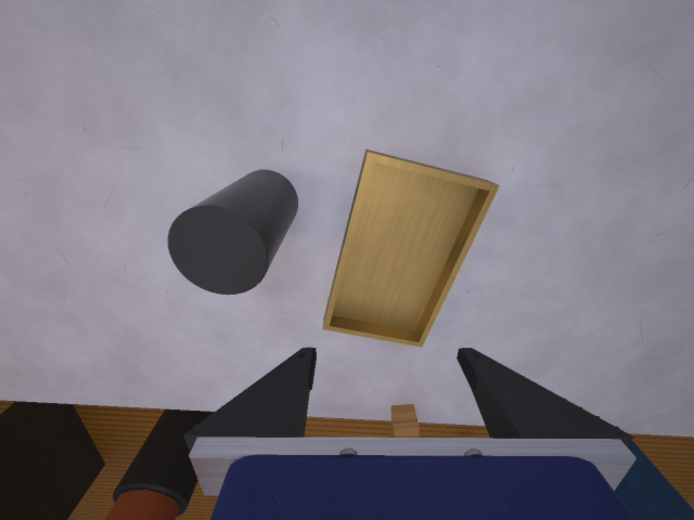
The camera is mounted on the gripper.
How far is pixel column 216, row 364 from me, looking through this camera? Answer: approx. 10.6 inches
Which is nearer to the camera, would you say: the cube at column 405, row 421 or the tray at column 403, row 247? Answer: the tray
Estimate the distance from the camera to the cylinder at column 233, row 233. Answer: approx. 4.6 inches
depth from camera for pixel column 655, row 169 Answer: approx. 7.4 inches
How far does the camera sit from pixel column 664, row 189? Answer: approx. 7.6 inches
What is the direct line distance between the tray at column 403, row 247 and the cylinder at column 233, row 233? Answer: approx. 5.1 inches
